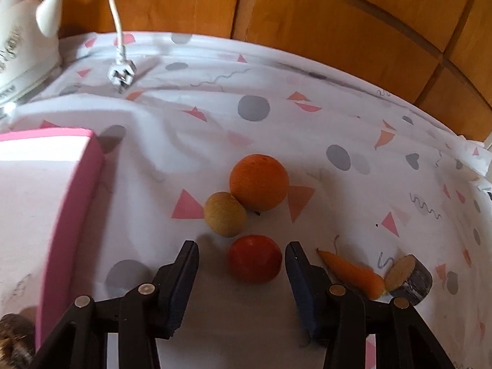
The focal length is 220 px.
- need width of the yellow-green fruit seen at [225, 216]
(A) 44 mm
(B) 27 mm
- (B)
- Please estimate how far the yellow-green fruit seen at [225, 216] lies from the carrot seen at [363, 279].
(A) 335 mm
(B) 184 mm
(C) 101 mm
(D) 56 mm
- (C)
